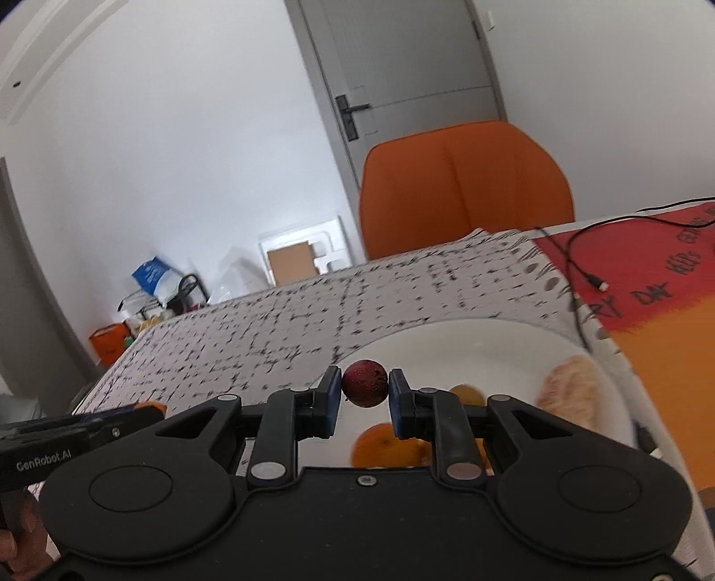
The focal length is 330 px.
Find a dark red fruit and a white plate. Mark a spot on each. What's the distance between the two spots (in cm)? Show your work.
Dark red fruit: pixel (366, 378), depth ≈ 12.7 cm
White plate: pixel (497, 355), depth ≈ 22.2 cm
Gap in the image plane ≈ 9.3 cm
Depth gap = 22.2 - 12.7 = 9.5 cm
Total distance = √(gap in the image plane² + depth gap²) = √(9.3² + 9.5²) = 13.3 cm
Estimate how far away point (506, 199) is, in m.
0.680
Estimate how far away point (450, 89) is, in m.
1.362
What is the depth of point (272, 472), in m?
0.056
